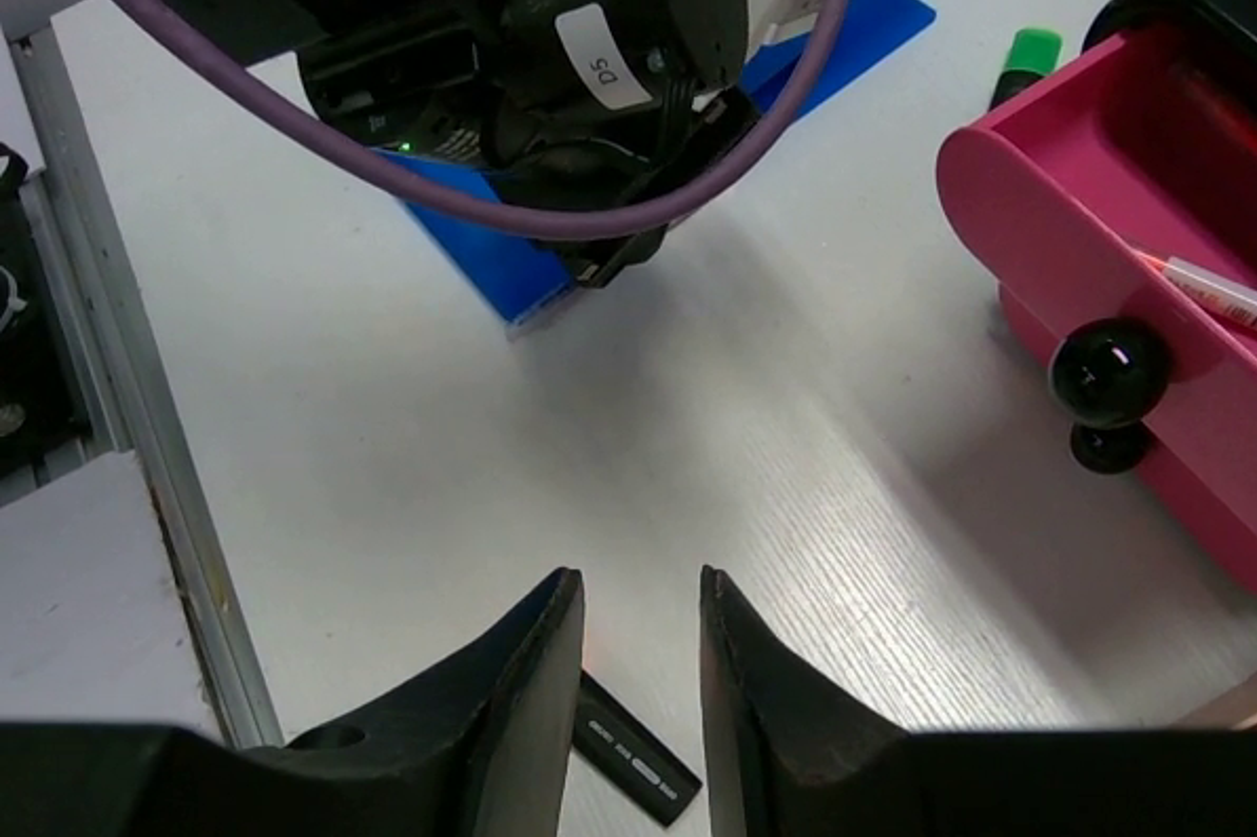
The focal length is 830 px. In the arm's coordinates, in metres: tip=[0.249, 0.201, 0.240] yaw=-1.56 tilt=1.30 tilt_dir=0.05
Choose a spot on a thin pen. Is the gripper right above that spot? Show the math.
Thin pen: pixel (1245, 296)
Where the gripper would land: (723, 744)
Error right in the image ≈ 0.168 m
Error up in the image ≈ 0.110 m
Image right, in the arm's axes = (cos(yaw), sin(yaw)) = (cos(-1.56), sin(-1.56)) = (0.011, -1.000)
Image up, in the arm's axes = (-sin(yaw), cos(yaw)) = (1.000, 0.011)
Move = error right × image right + error up × image up = 0.168 × (0.011, -1.000) + 0.110 × (1.000, 0.011) = (0.112, -0.167) m
Goal = tip + move = (0.249, 0.201) + (0.112, -0.167) = (0.361, 0.034) m
Distance to move = √(0.112² + (-0.167)²) = 0.201 m
Lined up (within 0.02 m)? 0.201 ≥ 0.02, so no
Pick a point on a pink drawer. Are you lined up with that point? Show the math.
Pink drawer: pixel (1182, 317)
Where the gripper would land: (723, 744)
Error right in the image ≈ 0.133 m
Error up in the image ≈ 0.086 m
Image right, in the arm's axes = (cos(yaw), sin(yaw)) = (cos(-1.56), sin(-1.56)) = (0.011, -1.000)
Image up, in the arm's axes = (-sin(yaw), cos(yaw)) = (1.000, 0.011)
Move = error right × image right + error up × image up = 0.133 × (0.011, -1.000) + 0.086 × (1.000, 0.011) = (0.087, -0.132) m
Goal = tip + move = (0.249, 0.201) + (0.087, -0.132) = (0.336, 0.069) m
Distance to move = √(0.087² + (-0.132)²) = 0.158 m
Lined up (within 0.02 m)? 0.158 ≥ 0.02, so no
